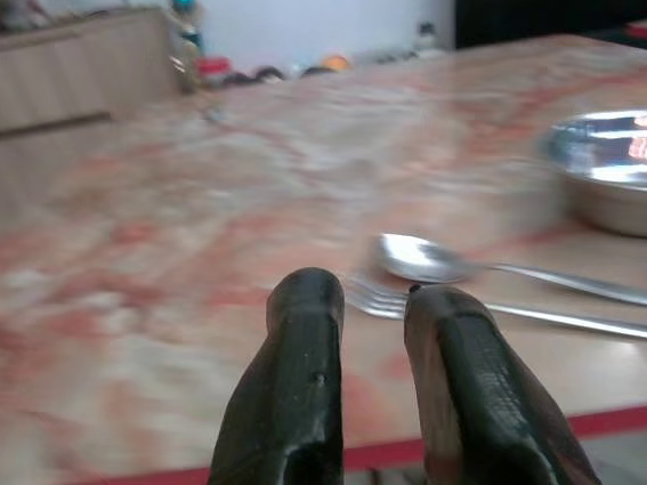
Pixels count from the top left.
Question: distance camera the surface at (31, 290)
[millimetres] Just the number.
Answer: 368

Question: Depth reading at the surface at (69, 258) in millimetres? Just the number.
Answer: 405

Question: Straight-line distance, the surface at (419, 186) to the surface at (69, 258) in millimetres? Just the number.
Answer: 319

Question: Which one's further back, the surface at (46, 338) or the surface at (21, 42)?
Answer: surface at (21, 42)

